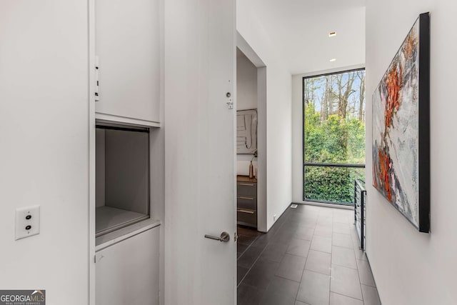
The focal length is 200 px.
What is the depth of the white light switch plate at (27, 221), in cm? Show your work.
Opposite edges: (27, 207), (27, 237)
Actual size ≈ 11.4 cm
Size in the image = 237 − 207 = 30 px
Distance = focal length × actual size ÷ size in the image = 200 × 11.4 ÷ 30 = 76.0 cm
